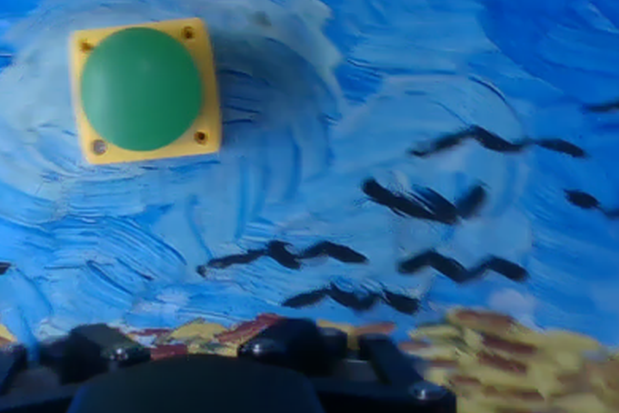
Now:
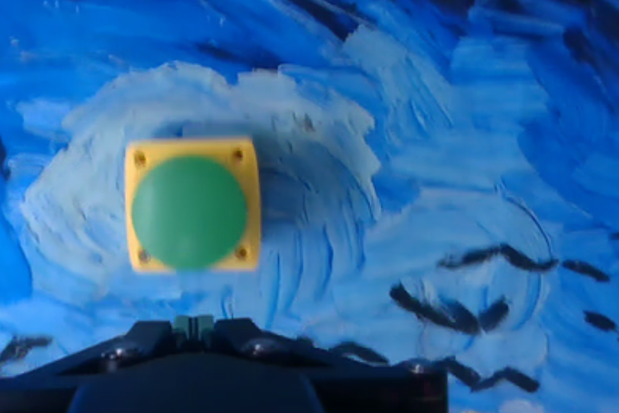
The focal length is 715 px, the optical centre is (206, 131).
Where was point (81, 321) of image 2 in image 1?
[41, 244]
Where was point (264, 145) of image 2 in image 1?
[219, 44]
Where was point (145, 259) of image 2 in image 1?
[99, 150]
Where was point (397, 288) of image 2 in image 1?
[369, 181]
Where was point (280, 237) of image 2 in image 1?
[244, 140]
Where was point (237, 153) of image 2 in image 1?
[187, 31]
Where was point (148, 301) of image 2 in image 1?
[110, 217]
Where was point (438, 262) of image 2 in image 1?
[409, 151]
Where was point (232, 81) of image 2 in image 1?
out of view
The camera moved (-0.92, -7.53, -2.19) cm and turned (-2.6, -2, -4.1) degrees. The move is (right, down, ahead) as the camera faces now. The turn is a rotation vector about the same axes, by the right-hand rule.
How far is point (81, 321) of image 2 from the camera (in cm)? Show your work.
Same point in image 1: (41, 244)
Lens distortion: small
Corrected for the turn = (41, 244) rotated by (2.6, 2, 4.1) degrees = (62, 199)
Parallax in y = 199 − 321 = -122 px
Pixels from centre = 199 − 131 = 68 px
Depth = (focal length × move down − pixels from centre × move ahead) ÷ parallax = (715 × (-7.53) − 68 × (-2.19)) ÷ (-122) = (-5383.95 − (-148.92)) ÷ (-122) = -5235.03 ÷ (-122) = 42.9 cm
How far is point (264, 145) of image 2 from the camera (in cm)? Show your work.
Same point in image 1: (219, 44)
Lens distortion: small
Corrected for the turn = (219, 44) rotated by (2.6, 2, 4.1) degrees = (252, 13)
Parallax in y = 13 − 145 = -132 px
Pixels from centre = 13 − 131 = -118 px
Depth = (focal length × move down − pixels from centre × move ahead) ÷ parallax = (715 × (-7.53) − (-118) × (-2.19)) ÷ (-132) = (-5383.95 − 258.42) ÷ (-132) = -5642.37 ÷ (-132) = 42.7 cm
